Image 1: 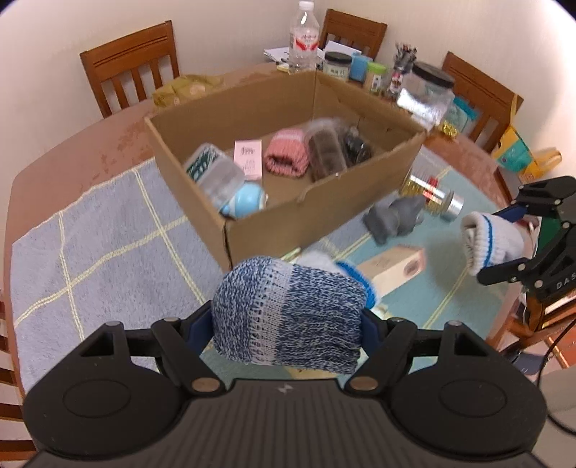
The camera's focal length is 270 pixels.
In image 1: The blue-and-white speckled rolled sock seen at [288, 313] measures 2.7 inches across.
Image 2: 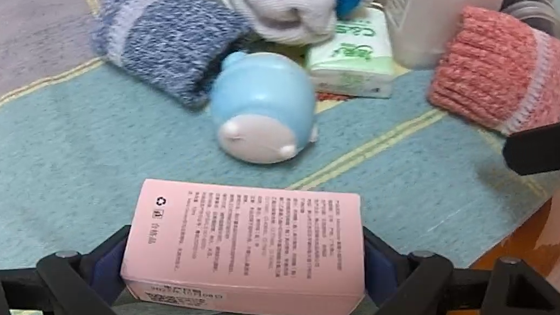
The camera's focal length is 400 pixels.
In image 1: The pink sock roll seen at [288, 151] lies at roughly 13.3 inches from the camera.
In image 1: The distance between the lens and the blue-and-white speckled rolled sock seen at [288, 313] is 4.6 inches.
